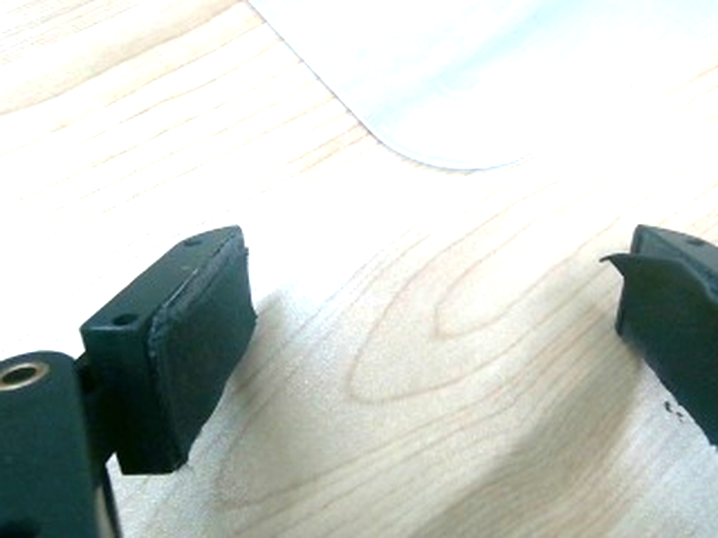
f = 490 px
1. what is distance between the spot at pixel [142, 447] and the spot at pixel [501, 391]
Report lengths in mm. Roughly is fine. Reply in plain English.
They're about 63 mm apart.
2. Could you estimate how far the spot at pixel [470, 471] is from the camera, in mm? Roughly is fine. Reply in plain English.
I'd say 89 mm.
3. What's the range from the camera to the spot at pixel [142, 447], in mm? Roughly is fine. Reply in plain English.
The camera is 68 mm from the spot at pixel [142, 447].
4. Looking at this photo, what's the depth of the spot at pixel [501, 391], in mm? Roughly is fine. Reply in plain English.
It's 95 mm away.
